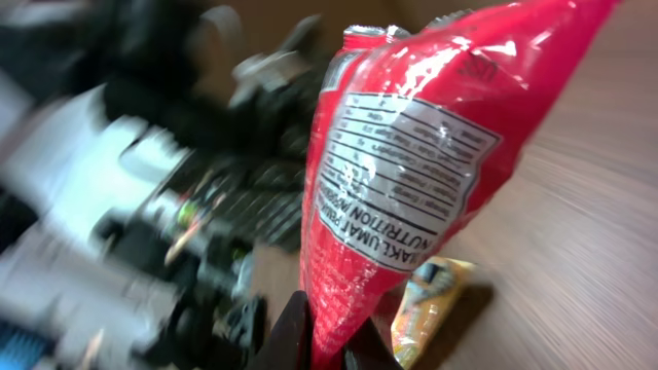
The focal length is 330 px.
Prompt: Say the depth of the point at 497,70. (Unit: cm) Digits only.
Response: 5.8

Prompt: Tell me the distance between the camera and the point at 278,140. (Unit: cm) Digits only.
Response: 28.7

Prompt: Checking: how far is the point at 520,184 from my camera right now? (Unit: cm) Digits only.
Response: 37.8

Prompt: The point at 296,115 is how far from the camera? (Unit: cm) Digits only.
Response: 28.7

